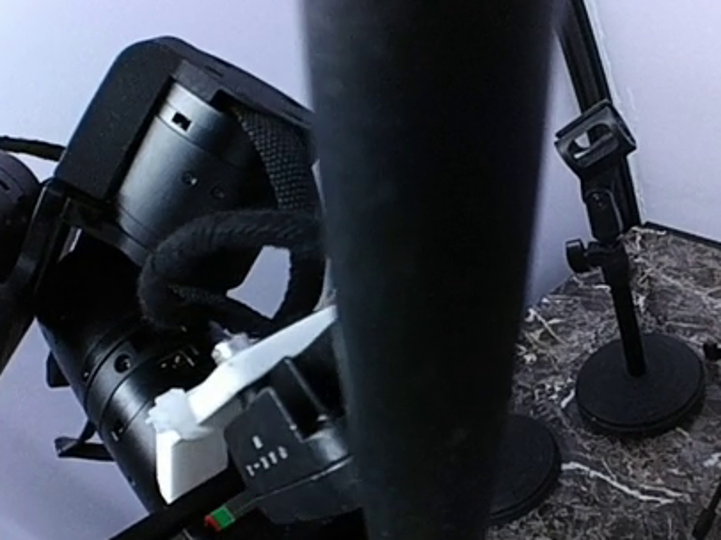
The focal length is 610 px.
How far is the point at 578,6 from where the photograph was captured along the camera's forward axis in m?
0.599

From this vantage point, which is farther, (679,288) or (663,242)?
(663,242)

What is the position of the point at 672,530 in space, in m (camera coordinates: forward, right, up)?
(0.353, 0.213, -0.178)

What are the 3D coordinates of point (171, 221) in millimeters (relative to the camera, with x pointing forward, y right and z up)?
(171, -55, 15)

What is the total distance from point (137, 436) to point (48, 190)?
0.259 ft

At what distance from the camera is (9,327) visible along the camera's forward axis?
166 millimetres

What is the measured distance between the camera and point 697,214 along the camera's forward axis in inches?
24.44

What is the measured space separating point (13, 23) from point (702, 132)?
2.119 feet

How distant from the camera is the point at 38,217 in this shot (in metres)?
0.172

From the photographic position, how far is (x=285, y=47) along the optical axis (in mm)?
510

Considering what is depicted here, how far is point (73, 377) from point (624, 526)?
0.368 meters

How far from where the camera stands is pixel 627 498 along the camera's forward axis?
39.2 centimetres

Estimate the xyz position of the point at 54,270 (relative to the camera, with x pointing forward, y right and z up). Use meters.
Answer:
(0.192, -0.105, 0.002)

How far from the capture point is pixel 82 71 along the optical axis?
17.38 inches

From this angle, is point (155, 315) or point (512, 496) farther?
point (512, 496)

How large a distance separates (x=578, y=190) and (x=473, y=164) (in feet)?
2.363

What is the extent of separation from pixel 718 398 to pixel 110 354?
449 mm

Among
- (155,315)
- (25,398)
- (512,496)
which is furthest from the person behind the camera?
(25,398)

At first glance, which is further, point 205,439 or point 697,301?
point 697,301

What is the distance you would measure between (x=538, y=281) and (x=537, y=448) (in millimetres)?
279

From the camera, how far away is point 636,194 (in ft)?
2.302

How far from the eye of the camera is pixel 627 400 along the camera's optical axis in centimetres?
45.0

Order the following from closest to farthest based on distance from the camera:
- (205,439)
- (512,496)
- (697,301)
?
(205,439) → (512,496) → (697,301)
